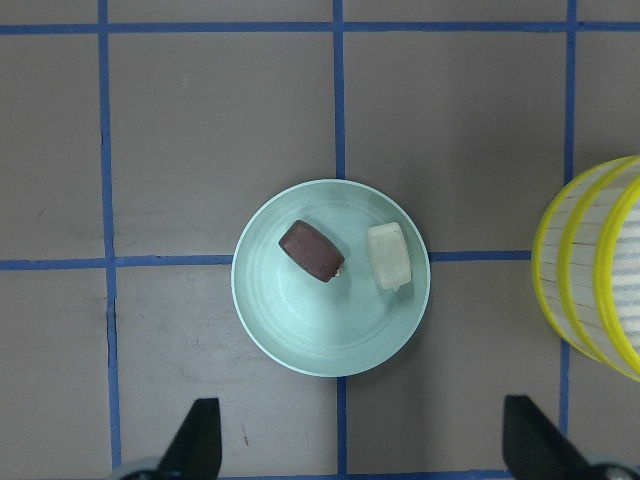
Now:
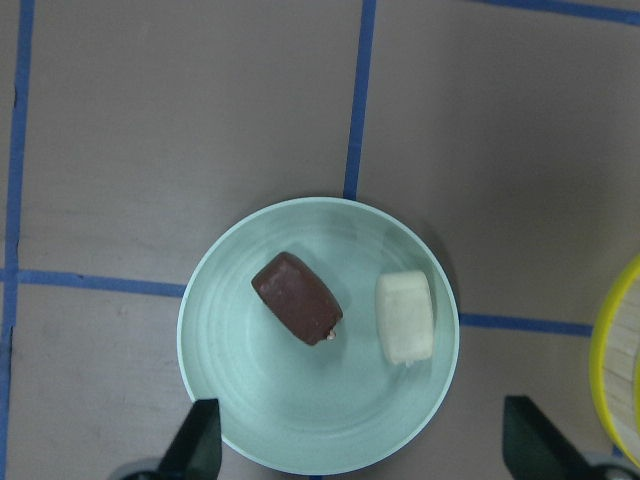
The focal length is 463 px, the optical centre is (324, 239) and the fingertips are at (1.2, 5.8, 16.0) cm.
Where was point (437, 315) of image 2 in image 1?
[412, 253]
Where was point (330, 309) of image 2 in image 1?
[335, 255]
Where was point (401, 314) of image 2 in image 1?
[384, 251]
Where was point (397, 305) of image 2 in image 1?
[380, 245]
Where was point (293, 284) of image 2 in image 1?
[307, 240]
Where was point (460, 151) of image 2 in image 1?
[416, 136]
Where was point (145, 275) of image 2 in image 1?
[203, 251]
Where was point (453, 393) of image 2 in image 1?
[434, 311]
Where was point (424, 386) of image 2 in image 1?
[410, 306]
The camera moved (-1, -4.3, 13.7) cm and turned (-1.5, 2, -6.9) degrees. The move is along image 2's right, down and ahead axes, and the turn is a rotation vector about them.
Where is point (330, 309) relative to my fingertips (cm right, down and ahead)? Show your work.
Match in image 1: (335, 255)
Lens distortion: small
Corrected for the turn = (335, 255) rotated by (1.5, -2, 6.9) degrees = (318, 243)
Parallax in y = 243 - 309 = -66 px
Pixels from centre = 243 - 239 = 4 px
Depth = (focal length * move down - pixels from centre * move ahead) / parallax = (463 * (-4.3) - 4 * 13.7) / (-66) = (-1990.9 - 54.8) / (-66) = -2045.7 / (-66) = 31.0 cm
Right of the camera = (x - centre x) * depth / focal length = (330 - 324) * 31.0 / 463 = 0.4 cm
Down from the camera = (y - centre y) * depth / focal length = (309 - 239) * 31.0 / 463 = 4.7 cm
Offset = (right, down, depth) - fingertips = (0.4, 4.7, 31.0) - (1.2, 5.8, 16.0) = (-0.8, -1.1, 15.0) cm
If I closed now, would that point be between the fingertips? no
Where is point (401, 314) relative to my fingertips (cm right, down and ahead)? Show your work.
Match in image 1: (384, 251)
Lens distortion: small
Corrected for the turn = (384, 251) rotated by (1.5, -2, 6.9) degrees = (367, 245)
Parallax in y = 245 - 314 = -69 px
Pixels from centre = 245 - 239 = 6 px
Depth = (focal length * move down - pixels from centre * move ahead) / parallax = (463 * (-4.3) - 6 * 13.7) / (-69) = (-1990.9 - 82.2) / (-69) = -2073.1 / (-69) = 30.0 cm
Right of the camera = (x - centre x) * depth / focal length = (401 - 324) * 30.0 / 463 = 5.0 cm
Down from the camera = (y - centre y) * depth / focal length = (314 - 239) * 30.0 / 463 = 4.9 cm
Offset = (right, down, depth) - fingertips = (5.0, 4.9, 30.0) - (1.2, 5.8, 16.0) = (3.8, -0.9, 14.0) cm
If I closed now, would that point be between the fingertips? no
